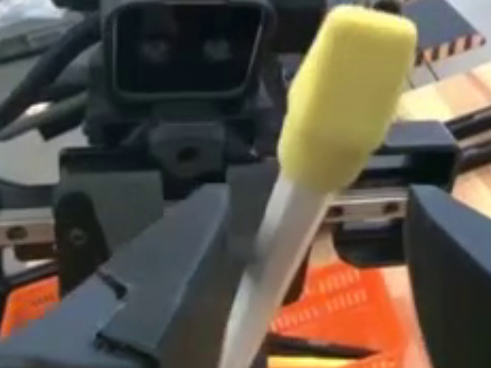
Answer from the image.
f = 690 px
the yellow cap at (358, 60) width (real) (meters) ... 0.014
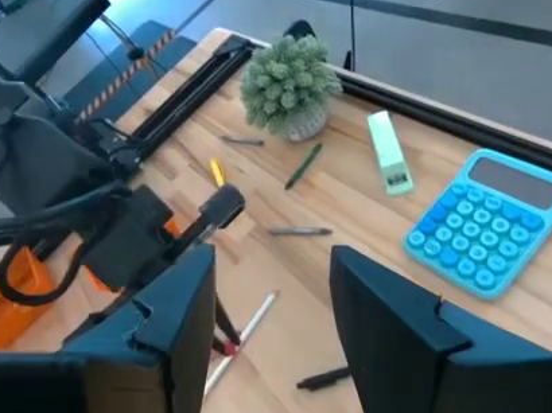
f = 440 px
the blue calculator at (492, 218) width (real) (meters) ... 0.108
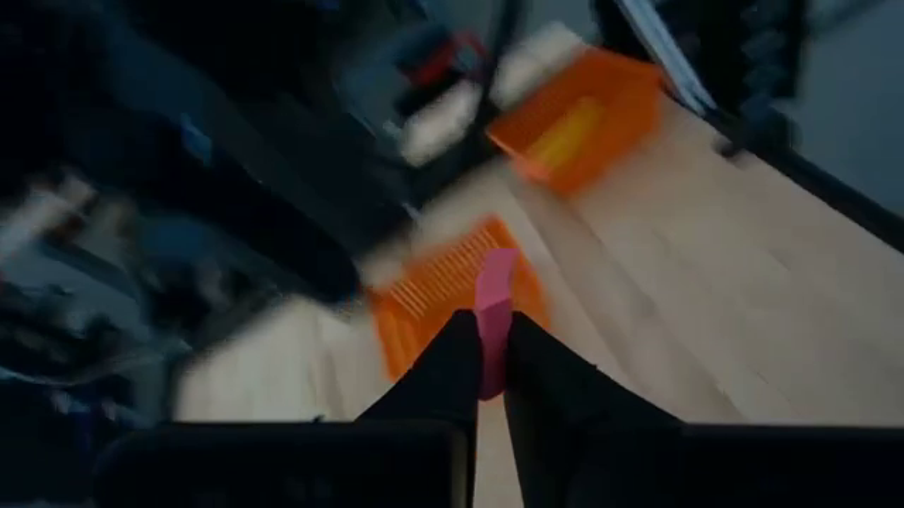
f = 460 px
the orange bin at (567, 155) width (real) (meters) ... 0.164
